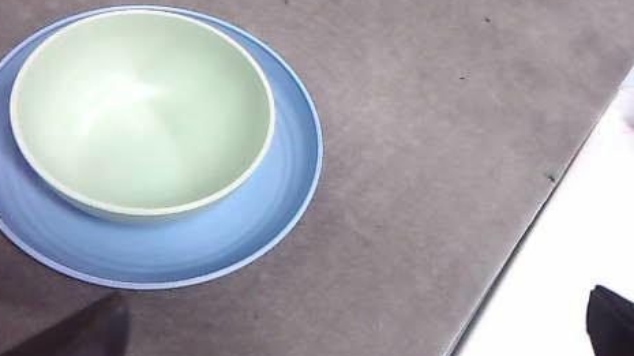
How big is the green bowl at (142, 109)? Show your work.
Physical size: about 14.1 cm
Edges: (10, 115), (274, 115)
Size in the image = 274 - 10 = 264 px
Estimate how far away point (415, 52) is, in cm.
50.6
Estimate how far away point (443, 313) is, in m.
0.392
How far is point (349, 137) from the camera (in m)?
0.443
